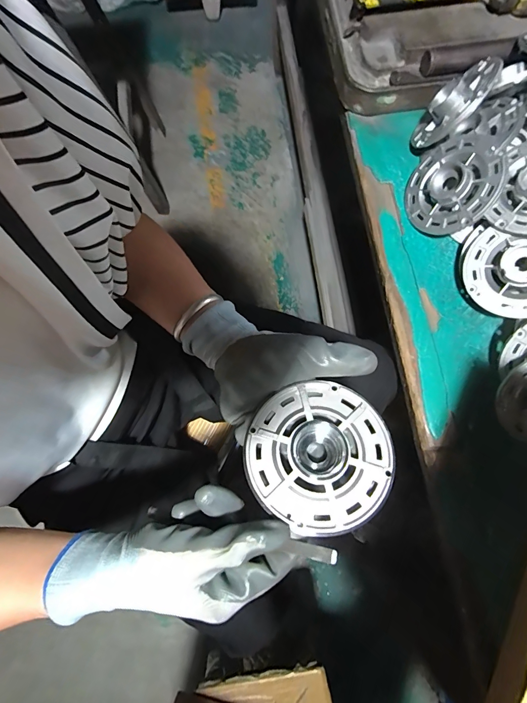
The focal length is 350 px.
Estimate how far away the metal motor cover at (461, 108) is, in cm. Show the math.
Endpoints: (411, 148), (500, 58)
True size ≈ 15.5 cm
Apparent size = sqrt((500 - 411)^2 + (148 - 58)^2) = 127 px
Distance from the camera = focal length * true size / apparent size = 350 * 15.5 / 127 = 42.7 cm
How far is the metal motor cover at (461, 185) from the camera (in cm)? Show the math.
Endpoints: (452, 138), (452, 234)
True size ≈ 11.3 cm
Apparent size = 234 - 138 = 96 px
Distance from the camera = focal length * true size / apparent size = 350 * 11.3 / 96 = 41.2 cm
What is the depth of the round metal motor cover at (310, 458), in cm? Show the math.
Endpoints: (321, 380), (321, 537)
True size ≈ 11.9 cm
Apparent size = 537 - 380 = 157 px
Distance from the camera = focal length * true size / apparent size = 350 * 11.9 / 157 = 26.5 cm
